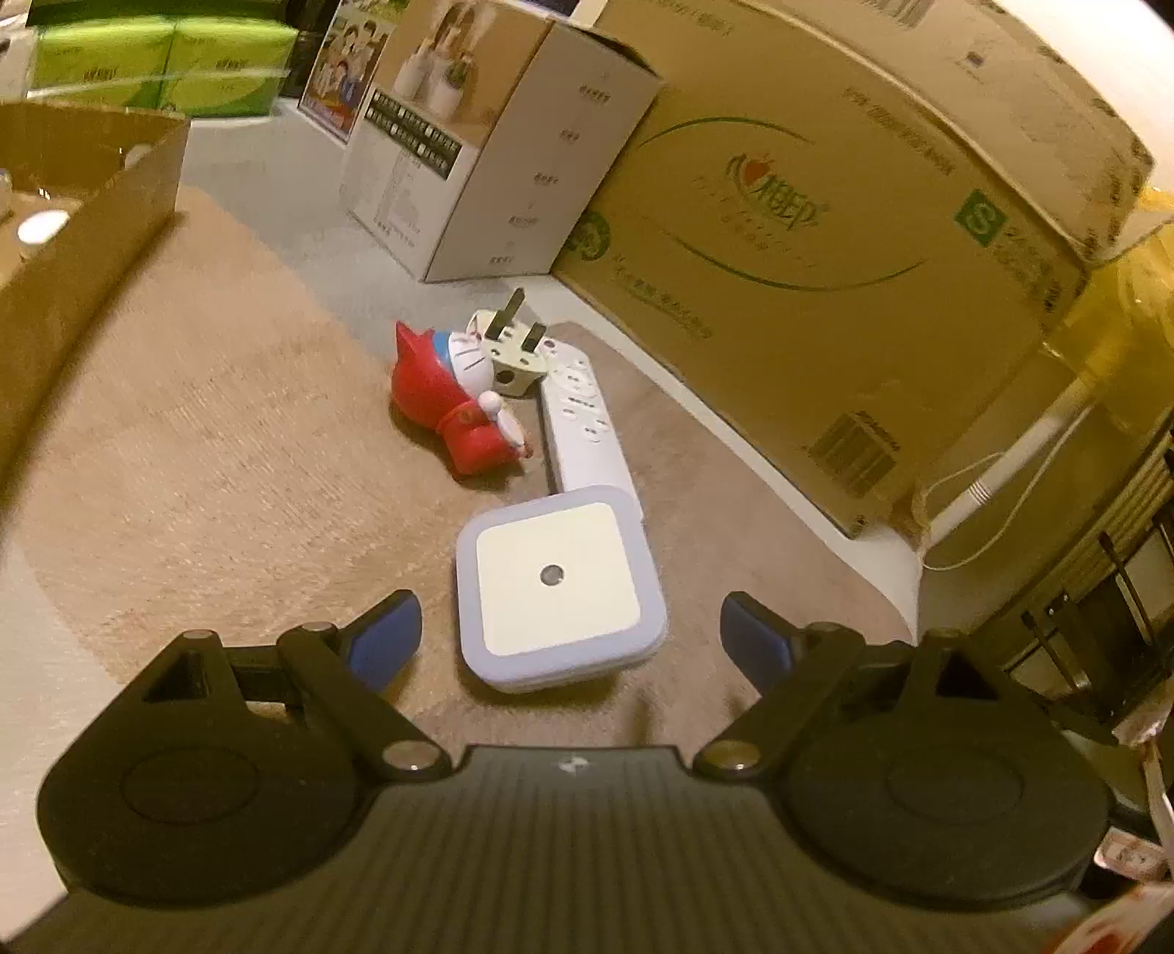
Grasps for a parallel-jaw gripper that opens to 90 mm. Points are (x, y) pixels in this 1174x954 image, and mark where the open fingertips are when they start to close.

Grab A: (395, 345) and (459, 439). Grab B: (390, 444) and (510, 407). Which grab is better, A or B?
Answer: B

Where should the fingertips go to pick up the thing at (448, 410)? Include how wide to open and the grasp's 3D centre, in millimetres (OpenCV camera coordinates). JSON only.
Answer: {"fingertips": [[389, 354], [519, 487]], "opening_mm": 88, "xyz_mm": [-53, -20, 233]}

